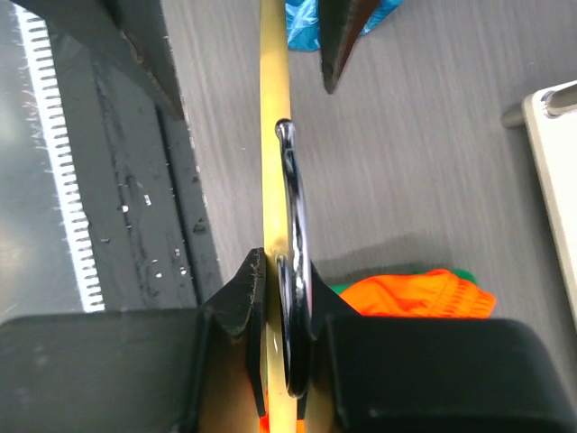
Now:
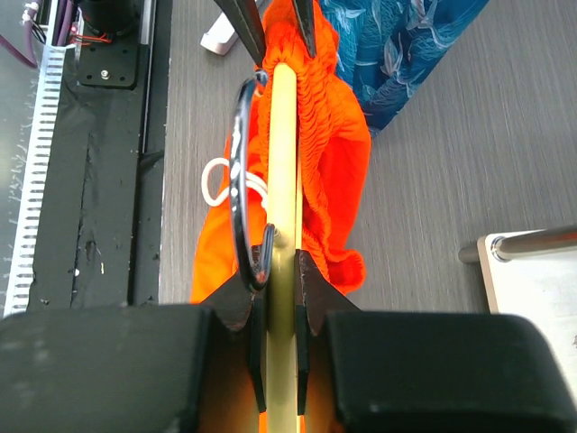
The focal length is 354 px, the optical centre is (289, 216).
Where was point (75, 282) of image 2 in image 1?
[127, 218]
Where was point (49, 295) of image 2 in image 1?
[107, 234]
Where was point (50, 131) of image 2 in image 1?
[51, 68]
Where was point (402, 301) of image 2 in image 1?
[446, 178]
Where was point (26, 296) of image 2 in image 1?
[87, 238]
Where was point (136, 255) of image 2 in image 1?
[176, 181]
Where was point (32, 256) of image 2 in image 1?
[79, 201]
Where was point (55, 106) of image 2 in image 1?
[46, 39]
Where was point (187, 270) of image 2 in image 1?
[229, 186]
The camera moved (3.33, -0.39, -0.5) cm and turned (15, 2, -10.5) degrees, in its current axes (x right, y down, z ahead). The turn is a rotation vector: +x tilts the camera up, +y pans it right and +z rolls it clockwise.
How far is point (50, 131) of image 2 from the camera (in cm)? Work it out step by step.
In image 1: (51, 68)
Lens distortion: small
Corrected for the turn = (51, 68) rotated by (-15, -2, 10.5) degrees = (75, 127)
Disparity in x = 75 - 50 = 25 px
Pixels from centre = 75 - 289 = -214 px
Depth = (focal length * move right - pixels from centre * move ahead) / disparity = (354 * 3.33 - (-214) * (-0.5)) / 25 = (1178.82 - 107) / 25 = 1071.82 / 25 = 42.9 cm
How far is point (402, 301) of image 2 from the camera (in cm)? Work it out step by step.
In image 1: (446, 178)
Lens distortion: small
Corrected for the turn = (446, 178) rotated by (-15, -2, 10.5) degrees = (430, 299)
Disparity in x = 430 - 402 = 28 px
Pixels from centre = 430 - 289 = 141 px
Depth = (focal length * move right - pixels from centre * move ahead) / disparity = (354 * 3.33 - 141 * (-0.5)) / 28 = (1178.82 - (-70.5)) / 28 = 1249.32 / 28 = 44.6 cm
